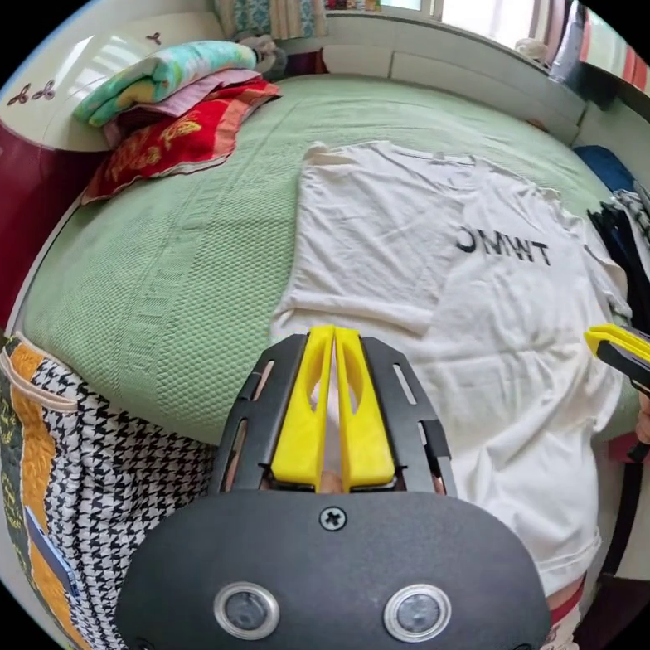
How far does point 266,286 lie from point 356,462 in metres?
0.24

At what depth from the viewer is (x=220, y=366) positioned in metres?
0.24

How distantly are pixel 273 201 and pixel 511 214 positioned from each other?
40.4 cm

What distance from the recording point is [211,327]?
0.833ft

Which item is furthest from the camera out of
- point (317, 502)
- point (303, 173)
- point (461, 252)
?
point (303, 173)

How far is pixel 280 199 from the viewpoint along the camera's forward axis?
321mm

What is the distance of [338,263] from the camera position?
268 mm

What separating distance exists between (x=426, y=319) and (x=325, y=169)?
0.26 metres

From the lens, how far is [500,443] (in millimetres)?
192

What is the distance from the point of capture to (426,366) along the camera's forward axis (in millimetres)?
227

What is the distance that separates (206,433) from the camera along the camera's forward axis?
0.779 feet

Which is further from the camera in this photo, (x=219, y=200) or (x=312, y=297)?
(x=219, y=200)

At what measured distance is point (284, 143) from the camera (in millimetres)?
429

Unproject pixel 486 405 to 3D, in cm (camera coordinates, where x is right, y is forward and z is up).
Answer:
(17.5, 20.7, -8.4)

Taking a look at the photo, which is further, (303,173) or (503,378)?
(303,173)

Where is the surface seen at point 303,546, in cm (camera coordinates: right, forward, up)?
(-0.6, 3.8, -4.9)

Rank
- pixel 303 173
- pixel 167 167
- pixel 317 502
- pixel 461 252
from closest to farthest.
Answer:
1. pixel 317 502
2. pixel 461 252
3. pixel 303 173
4. pixel 167 167

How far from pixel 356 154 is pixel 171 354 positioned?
437mm

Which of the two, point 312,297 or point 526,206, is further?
point 526,206

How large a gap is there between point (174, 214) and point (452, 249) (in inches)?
17.65

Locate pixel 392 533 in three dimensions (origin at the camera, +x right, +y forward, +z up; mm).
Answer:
(15, 39, -48)

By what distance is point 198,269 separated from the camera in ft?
0.95

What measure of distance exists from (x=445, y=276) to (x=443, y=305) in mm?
41
